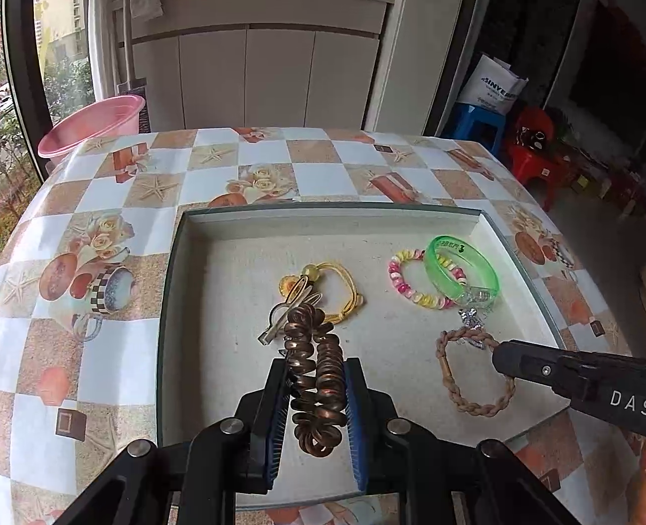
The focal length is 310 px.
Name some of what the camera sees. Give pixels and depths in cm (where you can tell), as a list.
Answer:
- checkered worktop (65, 207): 25.3 cm
- yellow cord hair tie (339, 286)
- brown spiral hair tie (315, 376)
- shallow tray (194, 266): 23.0 cm

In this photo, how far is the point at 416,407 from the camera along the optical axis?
17.9cm

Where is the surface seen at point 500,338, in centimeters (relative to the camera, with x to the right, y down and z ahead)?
(15.2, 6.1, 22.5)

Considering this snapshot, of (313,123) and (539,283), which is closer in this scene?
(539,283)

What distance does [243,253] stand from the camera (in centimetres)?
25.0

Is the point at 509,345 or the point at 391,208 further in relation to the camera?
the point at 391,208

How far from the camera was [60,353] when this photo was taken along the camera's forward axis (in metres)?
0.158

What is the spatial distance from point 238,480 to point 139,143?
1.464 ft

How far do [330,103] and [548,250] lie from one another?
1.288 metres

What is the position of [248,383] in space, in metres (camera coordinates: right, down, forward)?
(-0.046, 0.075, 0.178)

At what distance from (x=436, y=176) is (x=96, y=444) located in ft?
1.511

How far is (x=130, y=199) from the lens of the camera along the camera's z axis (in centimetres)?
27.9

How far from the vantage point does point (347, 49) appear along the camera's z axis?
113.3cm

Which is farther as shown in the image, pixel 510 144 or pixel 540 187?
pixel 540 187

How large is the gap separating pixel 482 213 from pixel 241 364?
0.892ft

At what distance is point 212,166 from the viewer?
339 millimetres

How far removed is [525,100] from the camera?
147.2 cm

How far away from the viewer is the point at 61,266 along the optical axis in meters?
0.205
